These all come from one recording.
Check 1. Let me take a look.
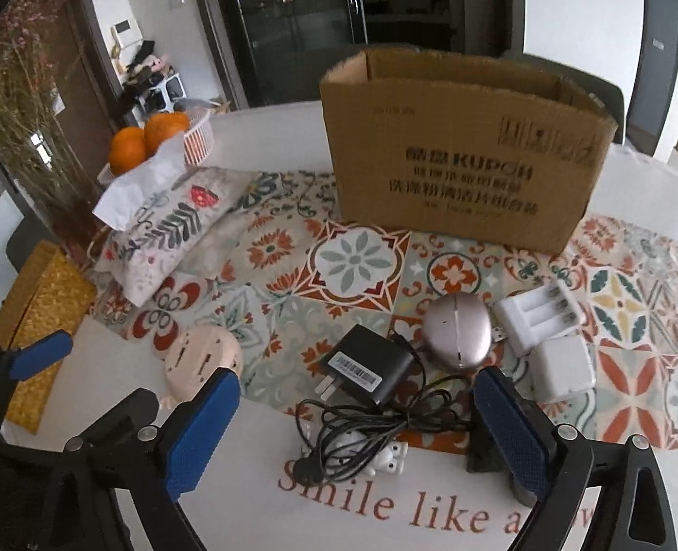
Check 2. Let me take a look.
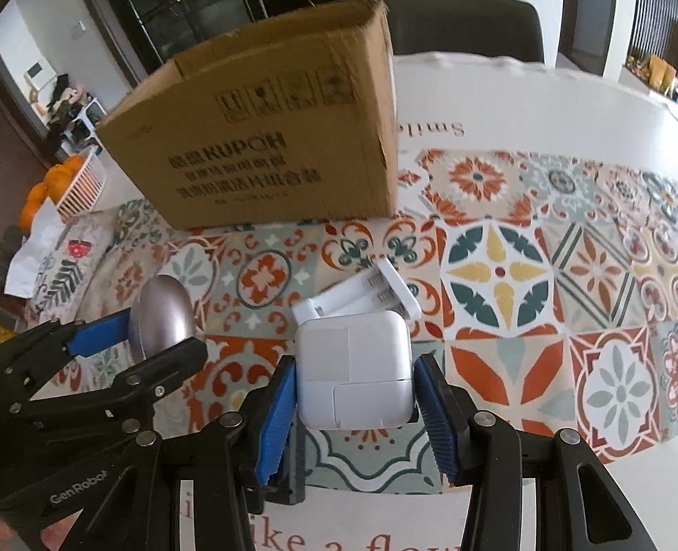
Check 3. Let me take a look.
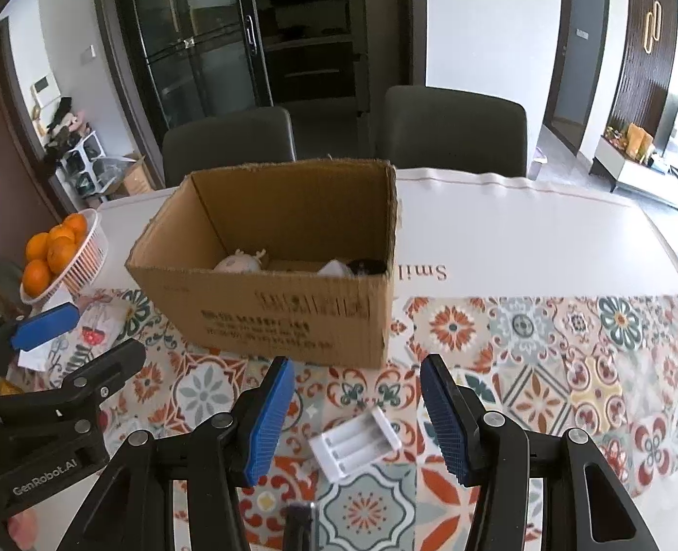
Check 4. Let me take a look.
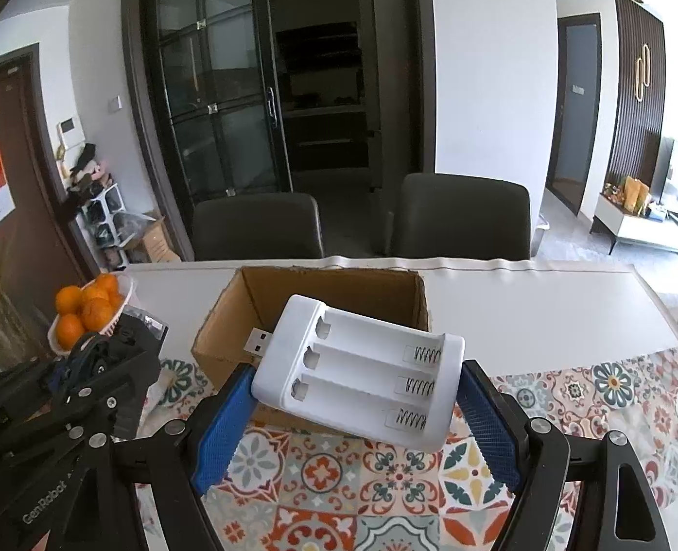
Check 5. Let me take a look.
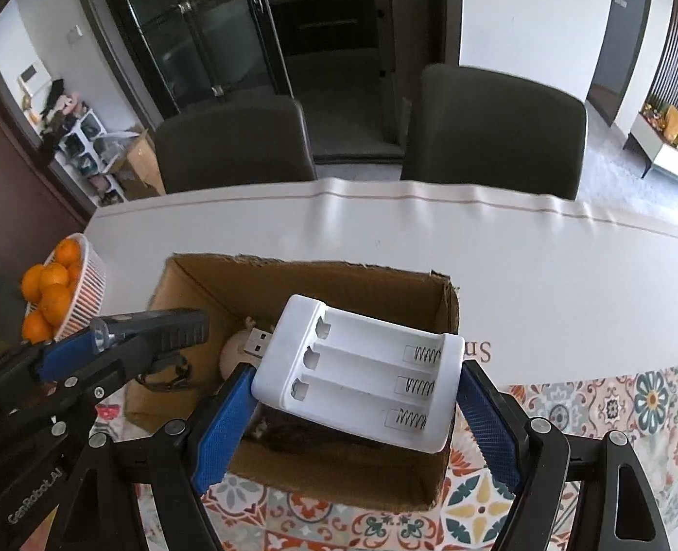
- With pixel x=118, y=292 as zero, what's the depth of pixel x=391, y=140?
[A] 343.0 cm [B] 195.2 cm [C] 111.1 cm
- C
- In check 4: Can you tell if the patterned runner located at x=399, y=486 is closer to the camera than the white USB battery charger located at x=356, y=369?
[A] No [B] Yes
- A
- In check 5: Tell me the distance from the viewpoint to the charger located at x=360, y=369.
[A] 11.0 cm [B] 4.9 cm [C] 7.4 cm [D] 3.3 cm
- A
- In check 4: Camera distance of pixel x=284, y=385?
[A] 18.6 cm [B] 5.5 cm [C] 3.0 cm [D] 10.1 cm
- D
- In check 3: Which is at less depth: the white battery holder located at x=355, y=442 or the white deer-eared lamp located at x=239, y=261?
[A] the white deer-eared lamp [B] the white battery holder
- B
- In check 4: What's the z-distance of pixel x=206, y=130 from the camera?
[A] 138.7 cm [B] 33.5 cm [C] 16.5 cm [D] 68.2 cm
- A
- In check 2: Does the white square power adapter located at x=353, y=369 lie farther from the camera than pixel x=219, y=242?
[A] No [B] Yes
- A
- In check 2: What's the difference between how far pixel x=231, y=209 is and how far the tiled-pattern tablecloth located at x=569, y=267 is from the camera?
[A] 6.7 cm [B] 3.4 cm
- A
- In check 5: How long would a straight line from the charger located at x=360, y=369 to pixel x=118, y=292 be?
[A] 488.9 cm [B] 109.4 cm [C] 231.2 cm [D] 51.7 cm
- D
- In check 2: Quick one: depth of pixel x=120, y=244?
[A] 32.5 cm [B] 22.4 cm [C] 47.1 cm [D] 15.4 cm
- A
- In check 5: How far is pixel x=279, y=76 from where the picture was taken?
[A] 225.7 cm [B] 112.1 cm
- B
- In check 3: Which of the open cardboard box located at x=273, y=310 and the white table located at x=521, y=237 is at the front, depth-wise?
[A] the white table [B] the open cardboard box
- B
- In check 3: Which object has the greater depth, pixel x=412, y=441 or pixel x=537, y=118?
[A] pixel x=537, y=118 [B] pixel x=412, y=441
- A
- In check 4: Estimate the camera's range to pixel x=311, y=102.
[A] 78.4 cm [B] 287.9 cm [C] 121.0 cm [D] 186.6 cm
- B
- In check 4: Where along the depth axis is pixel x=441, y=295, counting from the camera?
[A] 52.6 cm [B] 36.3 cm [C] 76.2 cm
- A
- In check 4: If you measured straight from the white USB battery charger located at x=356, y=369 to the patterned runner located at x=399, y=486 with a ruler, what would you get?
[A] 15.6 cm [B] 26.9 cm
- B
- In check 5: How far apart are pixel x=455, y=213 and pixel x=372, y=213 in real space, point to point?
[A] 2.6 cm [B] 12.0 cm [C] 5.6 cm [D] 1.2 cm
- B
